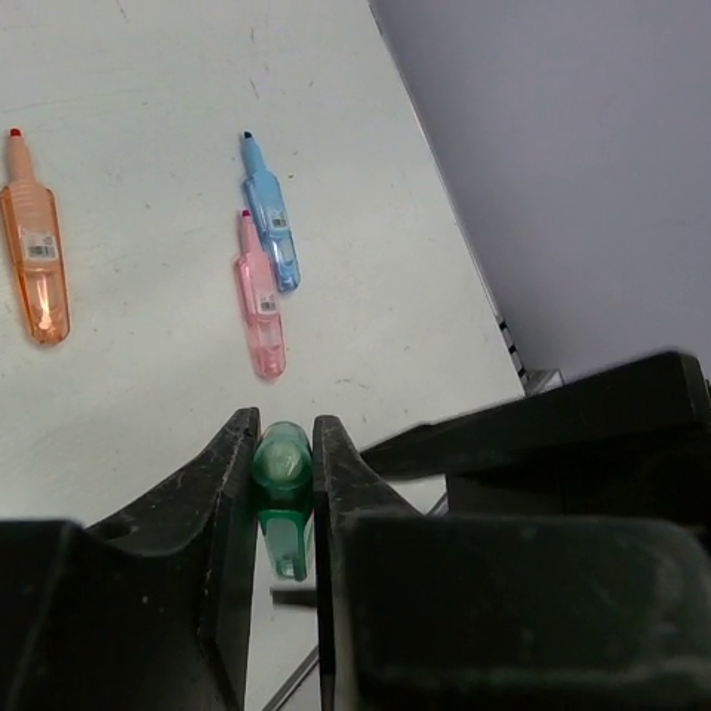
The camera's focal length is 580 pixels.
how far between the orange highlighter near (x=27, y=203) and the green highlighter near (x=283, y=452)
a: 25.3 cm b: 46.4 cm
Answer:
a
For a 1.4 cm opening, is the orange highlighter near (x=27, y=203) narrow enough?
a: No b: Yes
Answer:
a
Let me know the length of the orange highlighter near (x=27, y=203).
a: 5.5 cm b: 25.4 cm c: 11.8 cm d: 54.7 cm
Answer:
c
